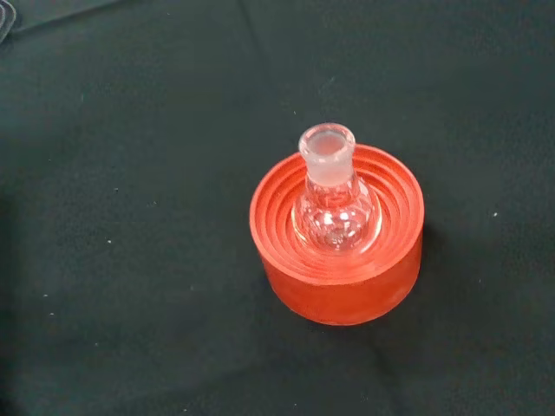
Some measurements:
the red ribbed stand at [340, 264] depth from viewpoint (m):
0.280
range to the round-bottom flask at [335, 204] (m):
0.273
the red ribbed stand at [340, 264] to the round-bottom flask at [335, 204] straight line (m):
0.033
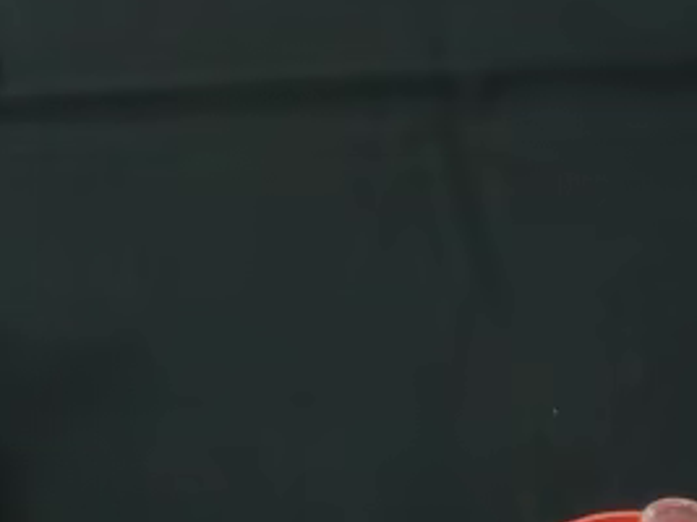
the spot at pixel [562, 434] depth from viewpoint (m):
0.651
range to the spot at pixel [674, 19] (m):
0.858
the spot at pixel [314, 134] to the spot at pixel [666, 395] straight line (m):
0.214
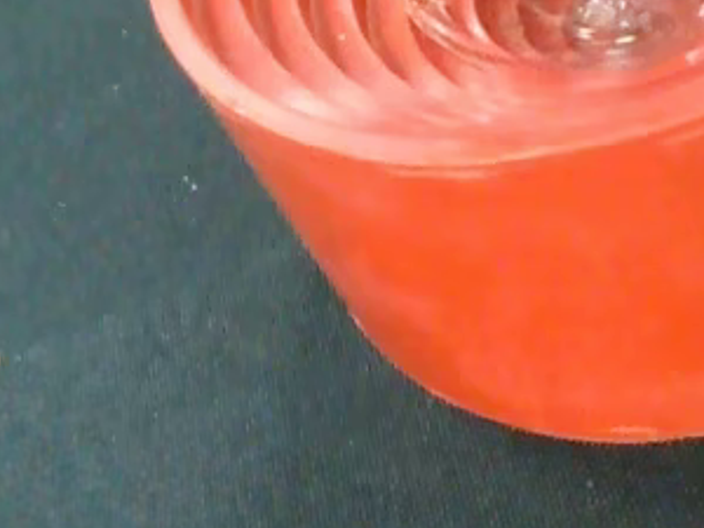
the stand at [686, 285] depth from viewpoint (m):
0.133
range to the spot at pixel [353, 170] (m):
0.130
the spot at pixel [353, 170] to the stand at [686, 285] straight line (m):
0.033
